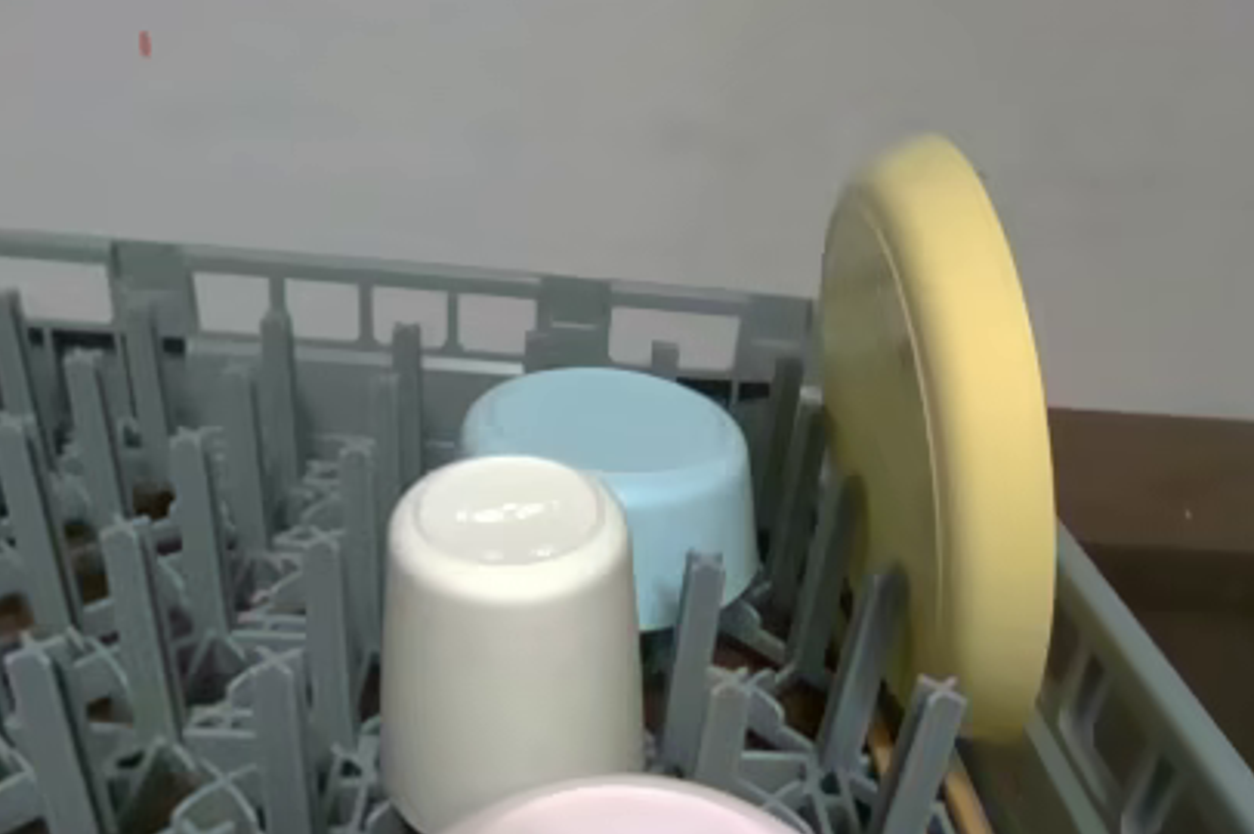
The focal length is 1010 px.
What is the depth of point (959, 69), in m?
0.540
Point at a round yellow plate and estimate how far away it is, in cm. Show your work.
Location: (931, 384)
Endpoints: (904, 146), (973, 735)
Span in pixels = √((973 - 904)² + (735 - 146)²) = 593 px
True span ≈ 16.6 cm
Depth = focal length · true span / span in pixels = 1010 · 16.6 / 593 = 28.3 cm
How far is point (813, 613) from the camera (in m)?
0.371
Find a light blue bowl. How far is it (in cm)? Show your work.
Location: (616, 424)
Endpoints: (533, 375), (749, 583)
Span in pixels = √((749 - 533)² + (583 - 375)²) = 300 px
True span ≈ 10.9 cm
Depth = focal length · true span / span in pixels = 1010 · 10.9 / 300 = 36.7 cm
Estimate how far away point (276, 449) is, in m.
0.445
